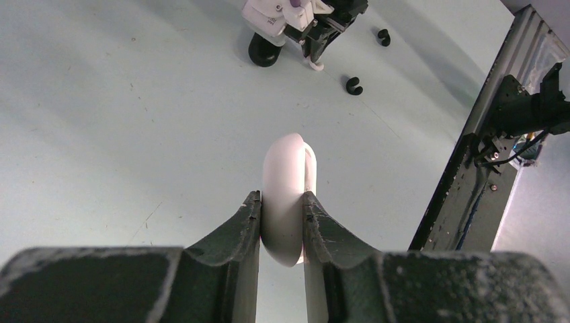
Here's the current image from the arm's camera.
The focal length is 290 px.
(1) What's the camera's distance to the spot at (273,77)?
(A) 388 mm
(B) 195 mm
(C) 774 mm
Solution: (A)
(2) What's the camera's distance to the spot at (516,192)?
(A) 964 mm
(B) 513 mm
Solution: (B)
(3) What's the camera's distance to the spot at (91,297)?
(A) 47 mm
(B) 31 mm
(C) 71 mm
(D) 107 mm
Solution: (B)
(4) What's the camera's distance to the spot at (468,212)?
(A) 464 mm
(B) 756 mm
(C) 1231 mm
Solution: (A)
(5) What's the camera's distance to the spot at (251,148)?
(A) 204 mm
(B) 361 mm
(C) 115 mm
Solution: (B)
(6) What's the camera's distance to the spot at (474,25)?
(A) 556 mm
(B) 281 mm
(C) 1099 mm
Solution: (A)
